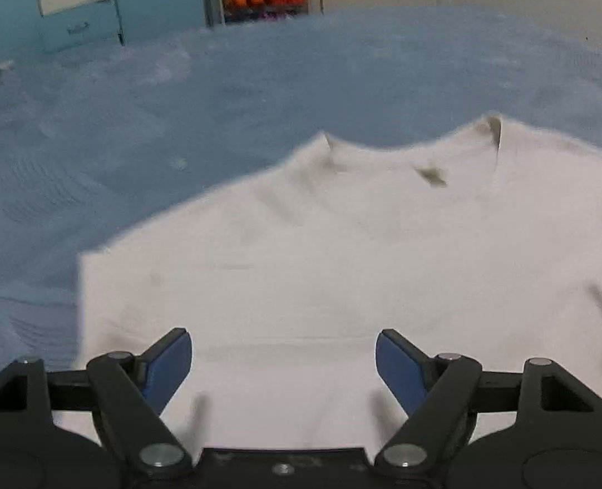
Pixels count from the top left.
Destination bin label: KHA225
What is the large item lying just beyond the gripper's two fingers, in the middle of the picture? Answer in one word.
Shirt

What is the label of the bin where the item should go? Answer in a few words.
Bin KHA225

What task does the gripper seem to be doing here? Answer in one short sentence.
It seems to be handling a shirt that is laid out flat, perhaps to fold it.

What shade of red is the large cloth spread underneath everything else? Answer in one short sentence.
The cloth underneath is not red; it is blue.

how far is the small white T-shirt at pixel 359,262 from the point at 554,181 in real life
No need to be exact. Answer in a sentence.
They're about 7 in apart.

